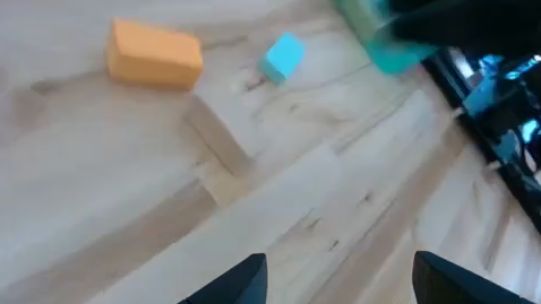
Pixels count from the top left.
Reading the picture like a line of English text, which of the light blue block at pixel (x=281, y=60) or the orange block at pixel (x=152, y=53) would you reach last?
the light blue block
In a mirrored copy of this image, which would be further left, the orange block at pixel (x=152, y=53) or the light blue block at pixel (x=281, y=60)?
the light blue block
